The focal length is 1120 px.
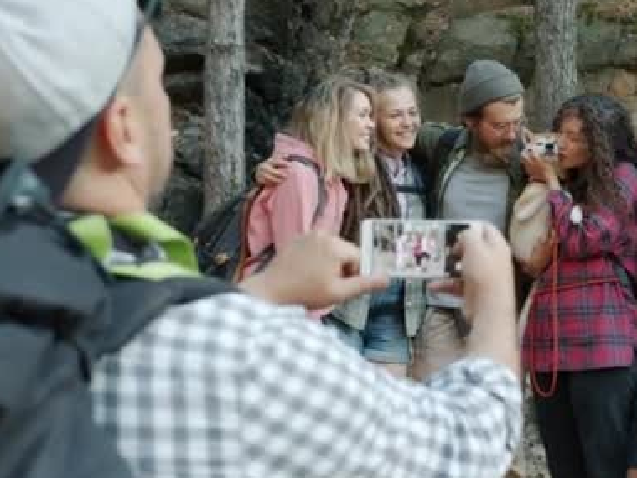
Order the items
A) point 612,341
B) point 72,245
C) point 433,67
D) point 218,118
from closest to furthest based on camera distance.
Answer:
point 72,245 < point 612,341 < point 218,118 < point 433,67

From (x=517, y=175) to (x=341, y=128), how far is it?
814mm

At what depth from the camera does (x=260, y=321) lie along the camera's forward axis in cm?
134

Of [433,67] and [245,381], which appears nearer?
[245,381]

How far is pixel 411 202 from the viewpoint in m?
5.01

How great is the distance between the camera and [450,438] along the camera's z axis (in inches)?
56.3

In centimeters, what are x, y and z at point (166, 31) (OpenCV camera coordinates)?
(-152, -209, 1131)

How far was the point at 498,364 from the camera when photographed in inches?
61.8

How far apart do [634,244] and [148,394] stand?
11.5 ft

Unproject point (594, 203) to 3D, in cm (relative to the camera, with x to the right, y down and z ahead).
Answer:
(111, -14, 443)

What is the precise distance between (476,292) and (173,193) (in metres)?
8.46

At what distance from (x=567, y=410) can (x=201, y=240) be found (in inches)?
67.9

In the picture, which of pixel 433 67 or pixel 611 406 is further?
pixel 433 67

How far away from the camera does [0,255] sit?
1.18 metres

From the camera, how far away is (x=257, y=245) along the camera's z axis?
15.5 feet

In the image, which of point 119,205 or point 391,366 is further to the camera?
point 391,366

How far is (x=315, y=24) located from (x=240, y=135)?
127 inches

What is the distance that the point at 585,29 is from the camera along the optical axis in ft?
43.3

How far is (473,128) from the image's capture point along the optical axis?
16.5ft

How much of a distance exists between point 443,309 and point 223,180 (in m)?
3.78

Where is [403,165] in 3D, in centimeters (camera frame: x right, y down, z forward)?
(39, -34, 513)

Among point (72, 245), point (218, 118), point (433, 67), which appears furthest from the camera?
point (433, 67)

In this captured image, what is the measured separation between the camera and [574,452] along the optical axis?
463 centimetres
